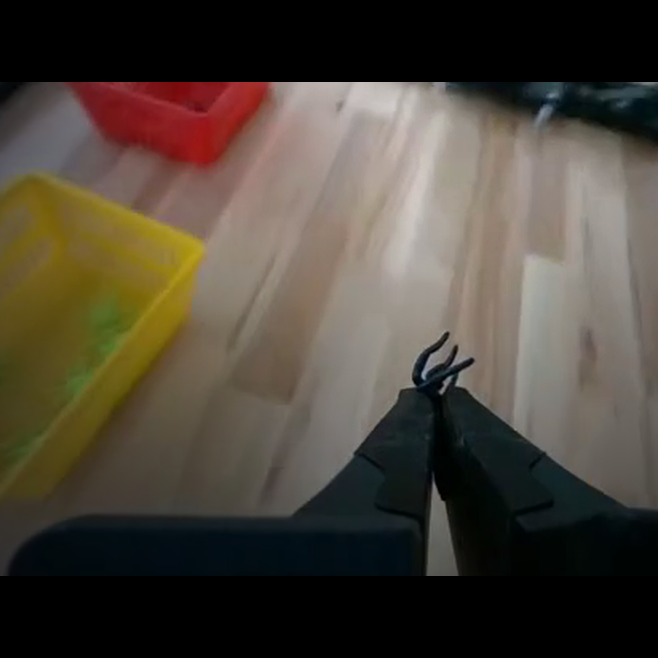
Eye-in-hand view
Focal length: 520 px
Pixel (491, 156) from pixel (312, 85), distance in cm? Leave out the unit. 17.3
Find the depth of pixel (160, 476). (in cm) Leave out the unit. 27.7
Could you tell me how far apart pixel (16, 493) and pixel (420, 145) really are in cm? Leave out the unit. 37.5
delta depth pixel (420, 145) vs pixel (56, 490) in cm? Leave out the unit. 17.3
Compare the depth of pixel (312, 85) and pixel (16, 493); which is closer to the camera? pixel (16, 493)
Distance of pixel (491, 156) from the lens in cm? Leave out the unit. 44.5
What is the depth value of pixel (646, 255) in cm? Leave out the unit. 39.9
